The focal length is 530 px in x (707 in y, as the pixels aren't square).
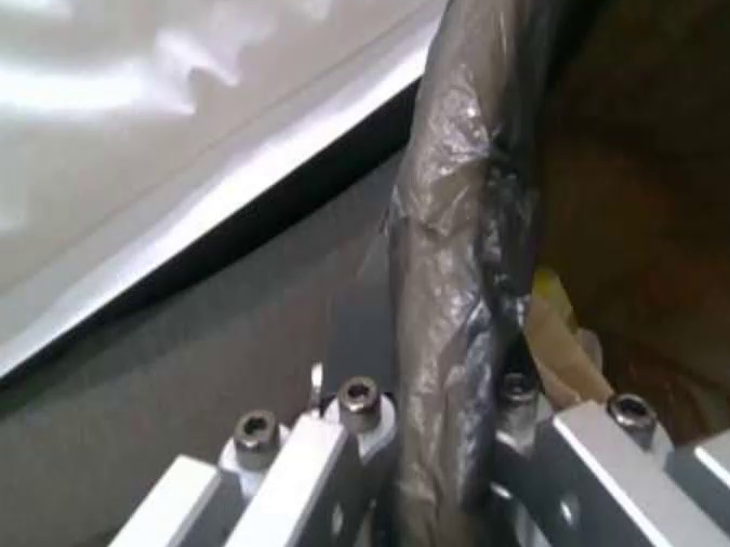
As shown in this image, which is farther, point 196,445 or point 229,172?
point 196,445

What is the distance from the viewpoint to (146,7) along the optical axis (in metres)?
0.267

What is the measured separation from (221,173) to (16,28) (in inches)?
4.37

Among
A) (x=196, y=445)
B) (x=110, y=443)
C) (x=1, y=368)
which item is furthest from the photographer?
(x=196, y=445)

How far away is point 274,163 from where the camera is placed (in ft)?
1.013

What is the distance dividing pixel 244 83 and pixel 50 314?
155 mm

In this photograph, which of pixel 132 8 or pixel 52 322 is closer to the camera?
pixel 132 8

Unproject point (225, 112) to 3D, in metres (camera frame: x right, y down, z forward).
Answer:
(-0.081, -0.069, 0.299)

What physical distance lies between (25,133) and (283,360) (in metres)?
0.247

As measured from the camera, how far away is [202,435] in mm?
426

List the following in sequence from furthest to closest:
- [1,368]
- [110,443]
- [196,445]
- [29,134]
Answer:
[196,445]
[110,443]
[1,368]
[29,134]

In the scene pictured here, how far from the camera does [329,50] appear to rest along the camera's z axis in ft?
1.001

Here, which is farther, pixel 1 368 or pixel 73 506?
pixel 73 506

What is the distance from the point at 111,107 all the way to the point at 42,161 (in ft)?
0.134

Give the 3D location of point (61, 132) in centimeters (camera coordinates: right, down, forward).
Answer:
(-15.9, -5.5, 27.0)

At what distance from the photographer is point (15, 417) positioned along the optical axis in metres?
0.325

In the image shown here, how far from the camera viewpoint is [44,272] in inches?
11.77

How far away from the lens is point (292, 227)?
40.2 cm

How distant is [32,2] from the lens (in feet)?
0.800

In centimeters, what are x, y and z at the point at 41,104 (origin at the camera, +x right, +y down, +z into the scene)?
(-16.4, -6.4, 26.0)

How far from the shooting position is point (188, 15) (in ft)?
0.906

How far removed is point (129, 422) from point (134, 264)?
0.105m

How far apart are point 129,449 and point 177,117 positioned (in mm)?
196
